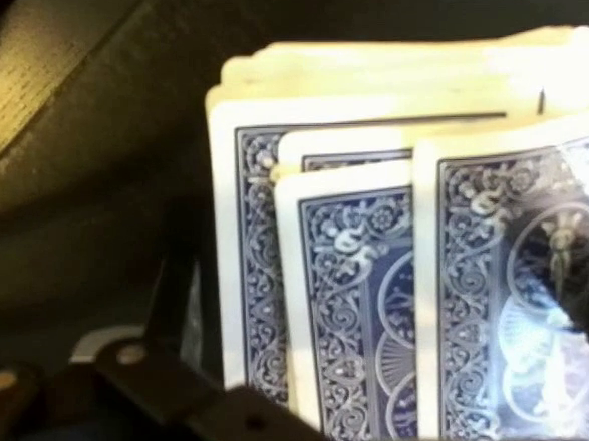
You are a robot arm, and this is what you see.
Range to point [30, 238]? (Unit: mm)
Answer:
~157 millimetres.
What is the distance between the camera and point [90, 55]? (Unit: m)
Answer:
~0.146 metres.
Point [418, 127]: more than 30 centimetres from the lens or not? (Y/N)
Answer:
N.
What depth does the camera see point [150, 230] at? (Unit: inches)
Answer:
~6.2 inches.
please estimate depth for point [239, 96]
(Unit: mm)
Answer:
~146 millimetres.
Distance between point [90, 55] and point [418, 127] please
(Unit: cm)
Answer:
~6.7 centimetres.
